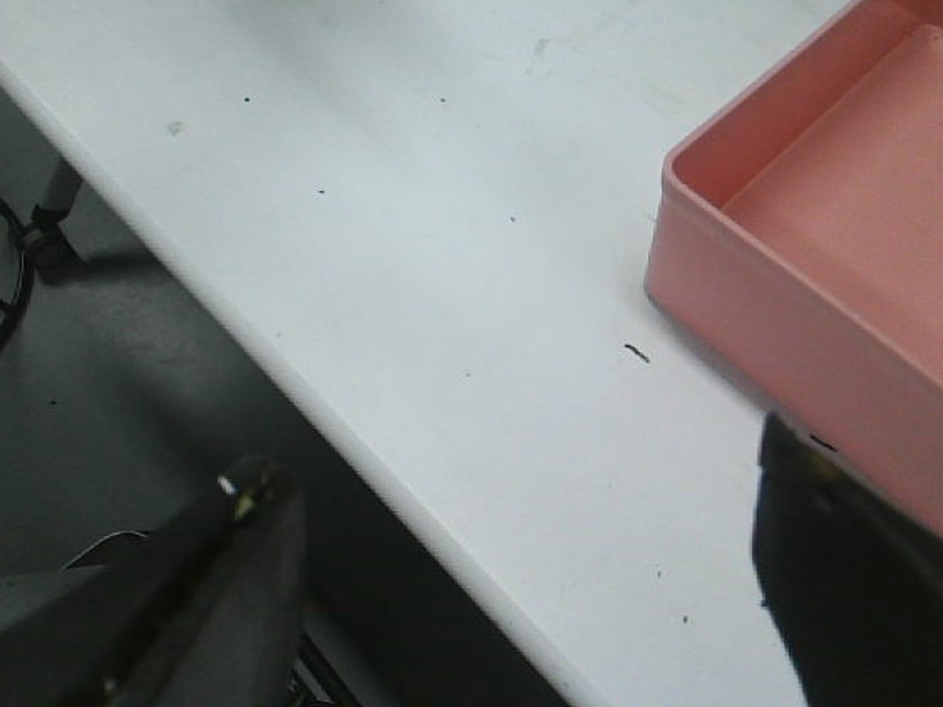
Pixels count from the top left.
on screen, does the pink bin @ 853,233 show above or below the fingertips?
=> Above.
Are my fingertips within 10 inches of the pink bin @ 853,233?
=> No.
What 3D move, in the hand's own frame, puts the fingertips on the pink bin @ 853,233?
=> 7.3 inches to the right, then 2.5 inches down, then 13.5 inches forward.
